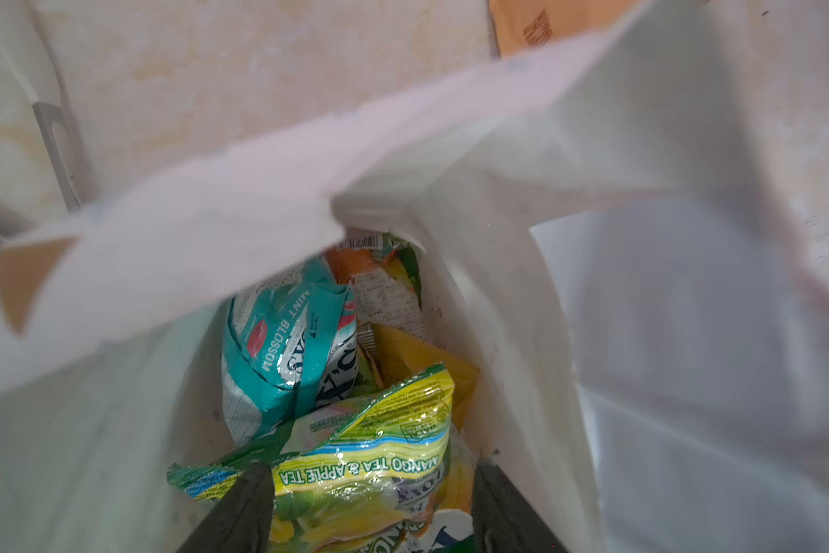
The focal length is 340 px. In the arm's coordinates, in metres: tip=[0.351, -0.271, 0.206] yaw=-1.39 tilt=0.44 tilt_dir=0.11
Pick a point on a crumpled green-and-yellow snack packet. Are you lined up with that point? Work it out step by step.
Crumpled green-and-yellow snack packet: at (366, 473)
Going straight down, the gripper lands at: (361, 419)
Error right in the picture: about 0.002 m
Error up in the picture: about -0.023 m
Picture right, in the arm's axes = (cos(yaw), sin(yaw)) = (cos(-1.39), sin(-1.39)) = (0.180, -0.984)
Picture up, in the arm's axes = (-sin(yaw), cos(yaw)) = (0.984, 0.180)
Move = error right * picture right + error up * picture up = 0.002 * (0.180, -0.984) + (-0.023) * (0.984, 0.180) = (-0.022, -0.006) m
Target = tip + move = (0.351, -0.271) + (-0.022, -0.006) = (0.329, -0.277) m
Distance to move = sqrt((-0.022)^2 + (-0.006)^2) = 0.023 m
Lined up (within 0.02 m)? 0.023 >= 0.02, so no
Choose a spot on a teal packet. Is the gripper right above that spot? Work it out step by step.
Teal packet: at (281, 344)
Going straight down, the gripper lands at: (361, 419)
Error right in the picture: about -0.036 m
Error up in the picture: about 0.026 m
Picture right, in the arm's axes = (cos(yaw), sin(yaw)) = (cos(-1.39), sin(-1.39)) = (0.180, -0.984)
Picture up, in the arm's axes = (-sin(yaw), cos(yaw)) = (0.984, 0.180)
Move = error right * picture right + error up * picture up = -0.036 * (0.180, -0.984) + 0.026 * (0.984, 0.180) = (0.019, 0.040) m
Target = tip + move = (0.351, -0.271) + (0.019, 0.040) = (0.370, -0.231) m
Distance to move = sqrt(0.019^2 + 0.040^2) = 0.044 m
Lined up (within 0.02 m)? 0.044 >= 0.02, so no
